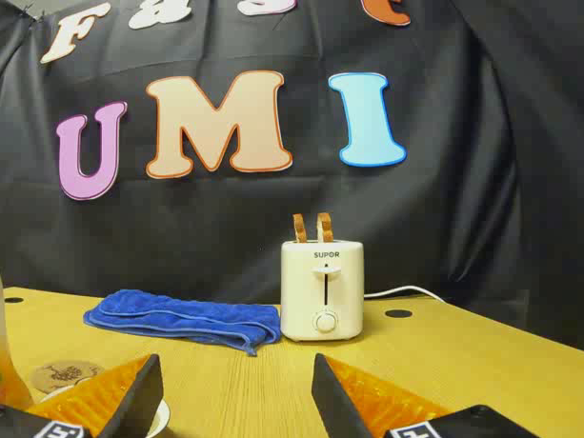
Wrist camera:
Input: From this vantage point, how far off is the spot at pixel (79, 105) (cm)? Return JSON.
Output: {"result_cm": 75.3}
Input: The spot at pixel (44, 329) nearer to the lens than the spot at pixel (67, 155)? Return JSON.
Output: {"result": true}
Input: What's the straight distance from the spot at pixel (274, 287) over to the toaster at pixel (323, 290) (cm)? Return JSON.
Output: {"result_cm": 33.9}
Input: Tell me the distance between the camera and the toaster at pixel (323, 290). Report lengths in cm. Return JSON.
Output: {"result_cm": 41.3}
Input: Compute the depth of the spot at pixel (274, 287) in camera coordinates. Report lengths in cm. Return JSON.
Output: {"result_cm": 73.2}
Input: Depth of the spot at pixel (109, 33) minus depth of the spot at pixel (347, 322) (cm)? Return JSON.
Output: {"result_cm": 40.7}
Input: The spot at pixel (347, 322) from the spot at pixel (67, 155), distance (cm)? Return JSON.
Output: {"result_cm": 91.3}
